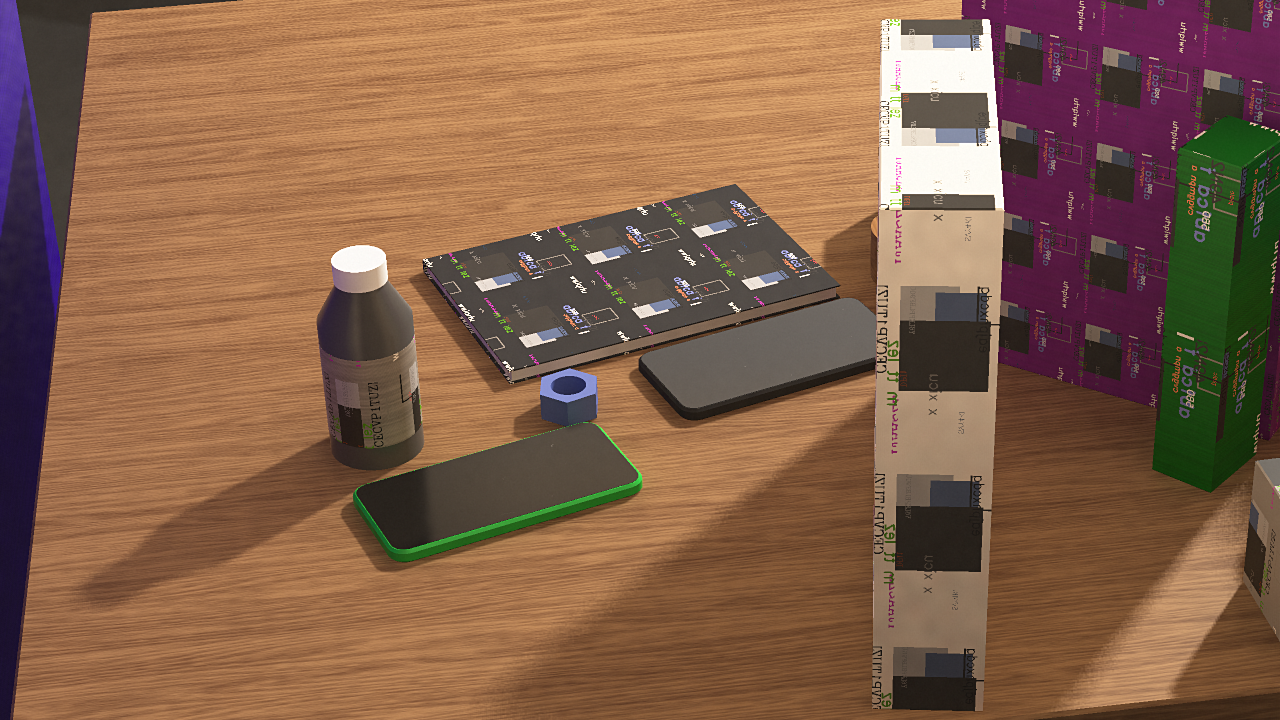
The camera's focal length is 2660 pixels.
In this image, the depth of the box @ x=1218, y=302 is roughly 1.39 meters.
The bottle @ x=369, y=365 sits 1.46 meters from the camera.
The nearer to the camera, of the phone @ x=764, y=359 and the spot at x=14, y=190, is the phone @ x=764, y=359.
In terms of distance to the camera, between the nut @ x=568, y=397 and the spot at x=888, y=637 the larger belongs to the nut @ x=568, y=397.
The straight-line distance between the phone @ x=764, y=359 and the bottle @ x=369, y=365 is 0.25 meters.
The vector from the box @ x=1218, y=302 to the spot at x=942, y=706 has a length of 0.27 meters.
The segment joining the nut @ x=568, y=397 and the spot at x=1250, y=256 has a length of 0.39 meters.
